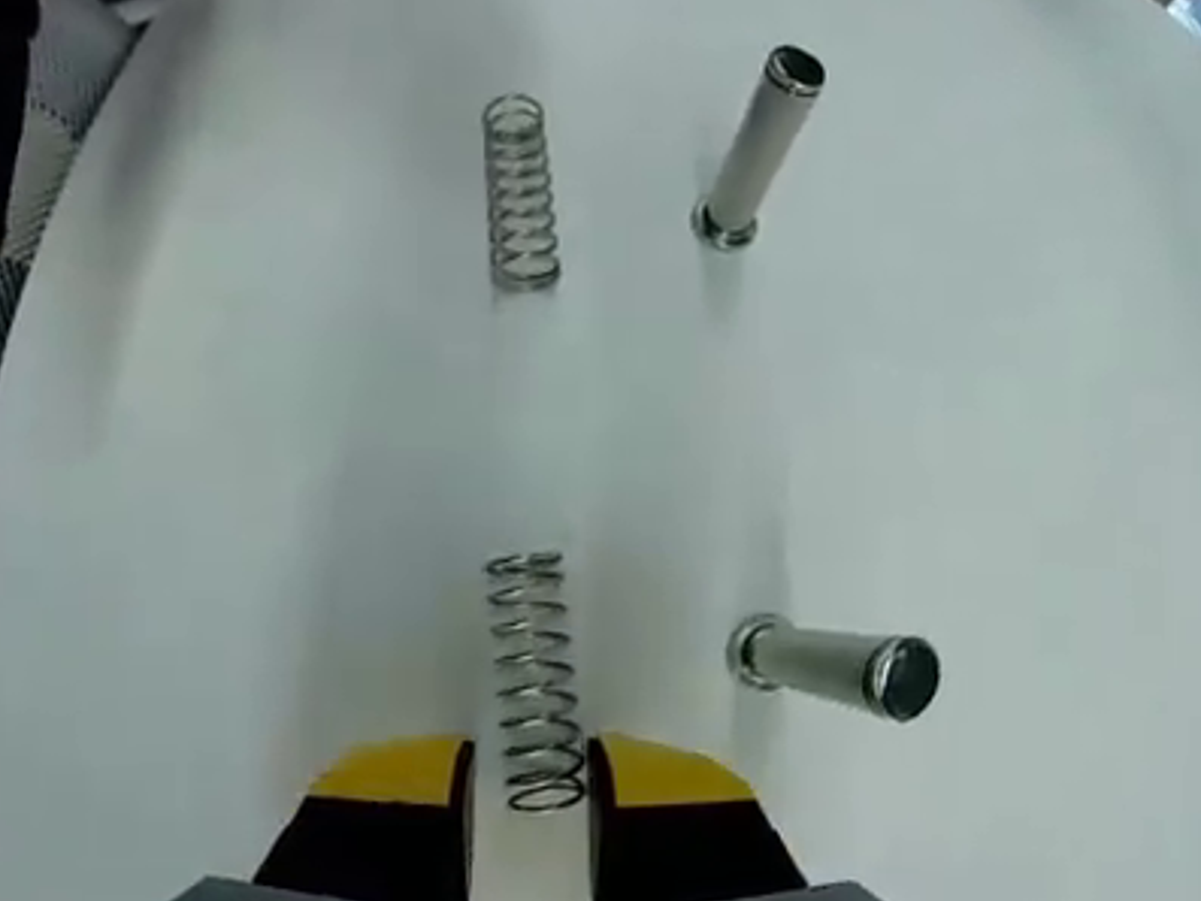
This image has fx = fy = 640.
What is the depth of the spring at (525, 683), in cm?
12.8
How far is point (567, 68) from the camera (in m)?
0.161
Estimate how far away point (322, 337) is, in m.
0.143
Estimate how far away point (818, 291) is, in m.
0.142
